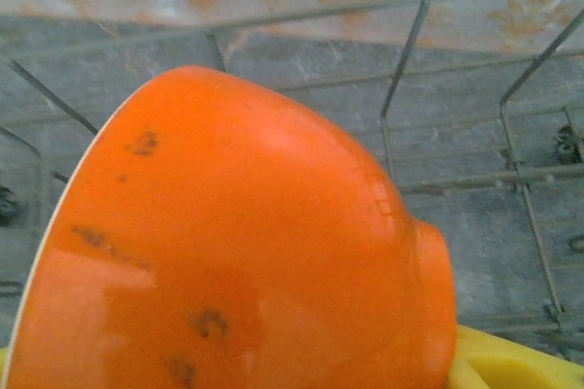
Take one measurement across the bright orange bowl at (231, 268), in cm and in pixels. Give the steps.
True size ≈ 6.7 cm
Opposite edges: (40, 250), (446, 250)
Size in the image = 446 − 40 = 406 px
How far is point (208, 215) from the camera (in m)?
0.06
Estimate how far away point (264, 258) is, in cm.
5.9
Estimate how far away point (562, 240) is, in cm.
30.8
